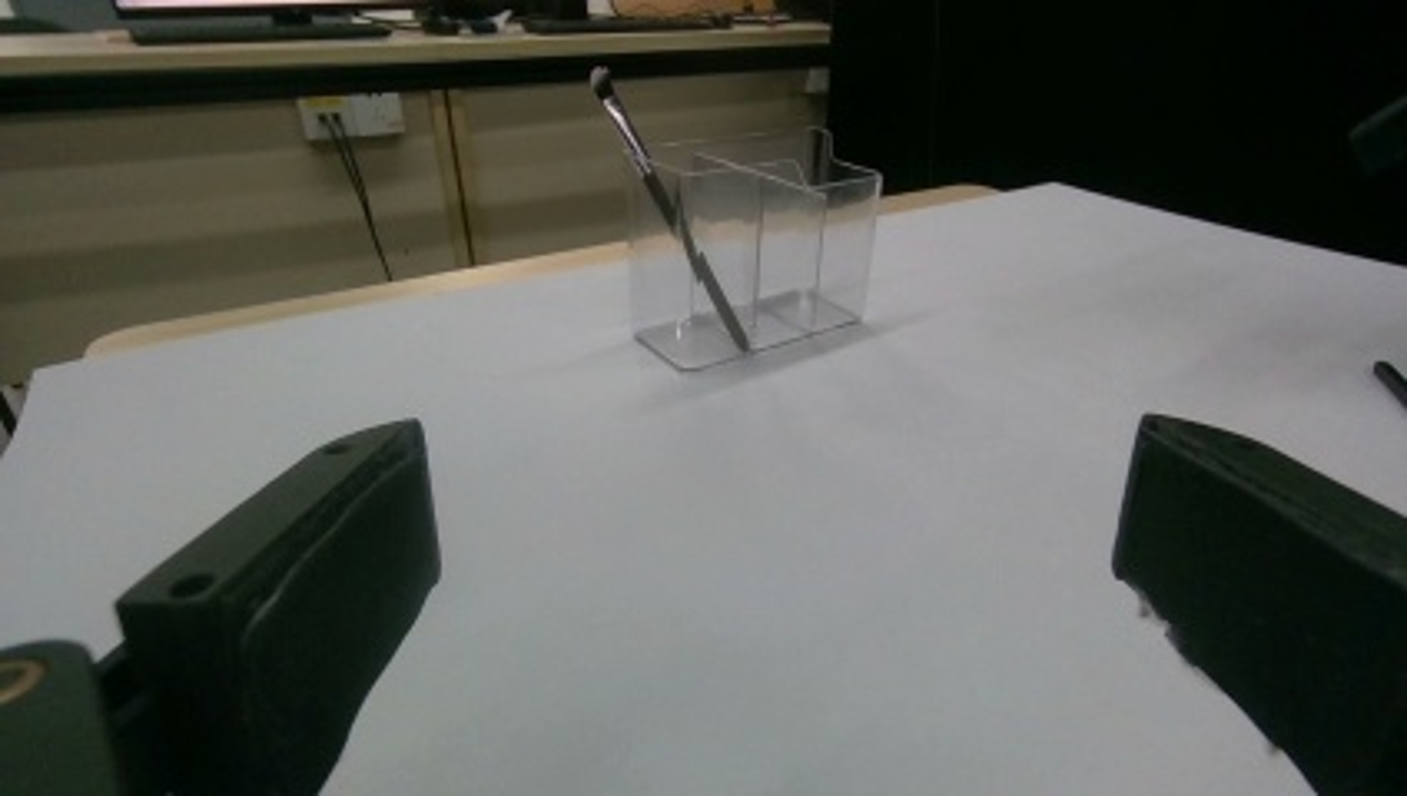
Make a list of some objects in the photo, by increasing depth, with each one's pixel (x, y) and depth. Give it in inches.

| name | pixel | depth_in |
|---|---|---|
| black pen | [602, 87] | 13.4 |
| clear plastic organizer | [761, 240] | 13.8 |
| white power outlet | [360, 114] | 50.5 |
| white power outlet | [817, 81] | 70.4 |

